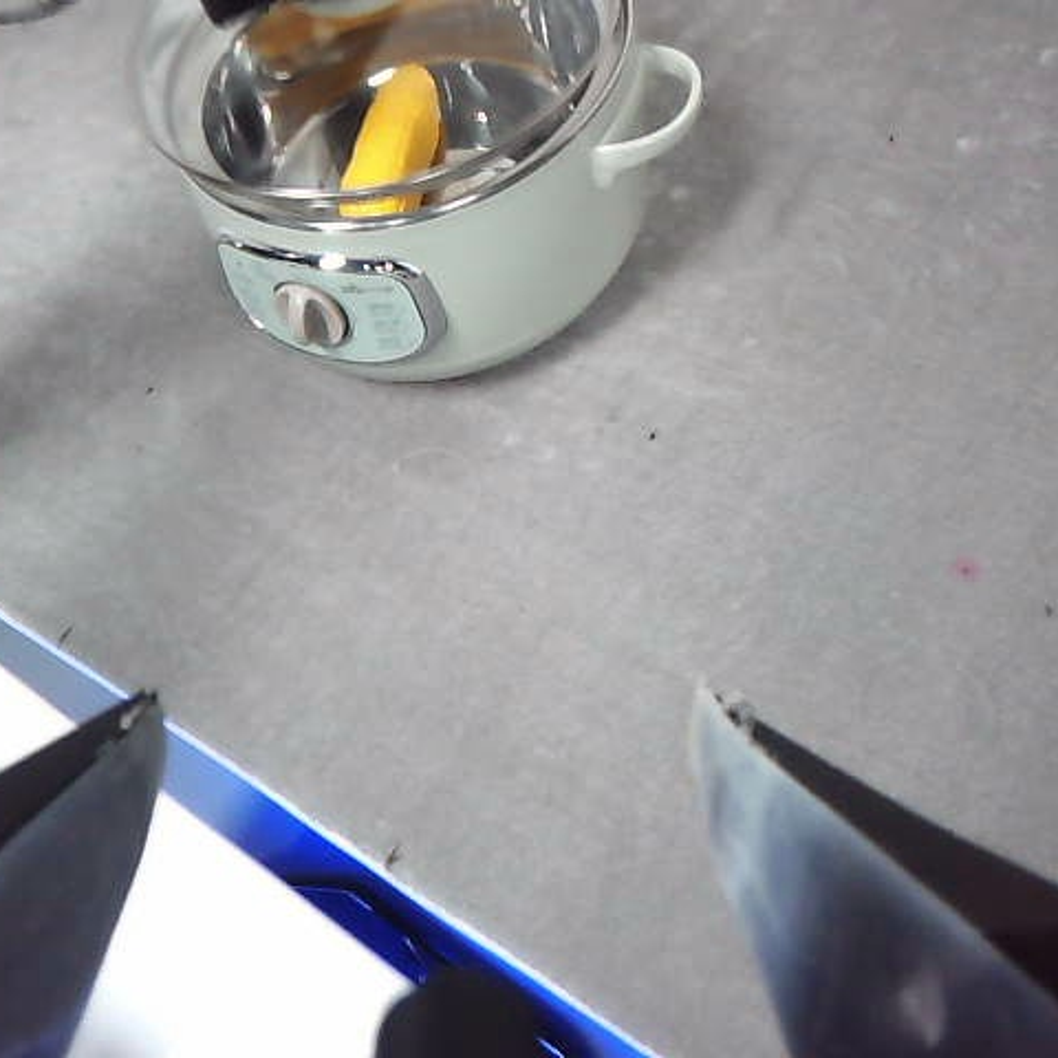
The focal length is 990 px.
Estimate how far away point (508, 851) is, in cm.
43.6
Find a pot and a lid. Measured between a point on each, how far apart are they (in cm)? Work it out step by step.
Pot: pixel (435, 270), depth ≈ 46.2 cm
Lid: pixel (322, 111), depth ≈ 59.1 cm
Gap across the image ≈ 14.4 cm
Depth gap = 59.1 - 46.2 = 12.9 cm
Straight-line distance = √(gap across the image² + depth gap²) = √(14.4² + 12.9²) = 19.3 cm
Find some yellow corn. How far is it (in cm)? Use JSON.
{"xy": [400, 131], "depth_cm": 53.1}
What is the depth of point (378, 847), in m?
0.446
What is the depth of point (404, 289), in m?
0.464
